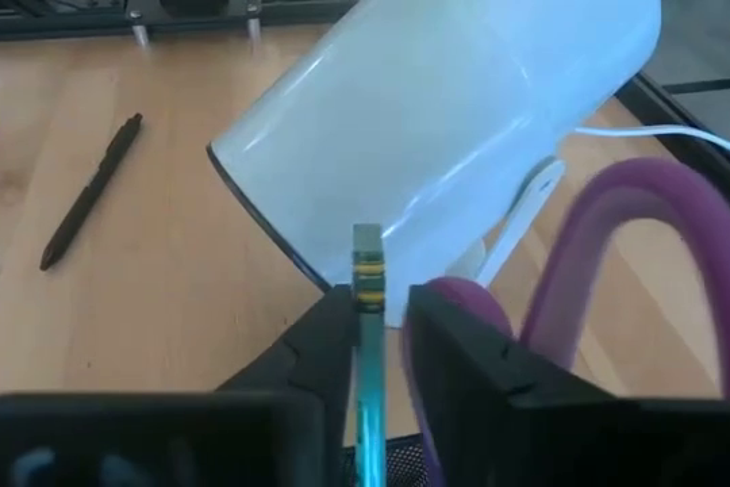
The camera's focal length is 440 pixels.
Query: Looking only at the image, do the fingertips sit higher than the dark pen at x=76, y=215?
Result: No.
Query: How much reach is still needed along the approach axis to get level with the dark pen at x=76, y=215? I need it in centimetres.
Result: 17.0 cm in the pointing direction.
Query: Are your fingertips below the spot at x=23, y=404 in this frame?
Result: No.
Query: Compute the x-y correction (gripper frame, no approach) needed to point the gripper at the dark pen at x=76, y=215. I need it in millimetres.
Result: Shift 176 mm left and 25 mm down.
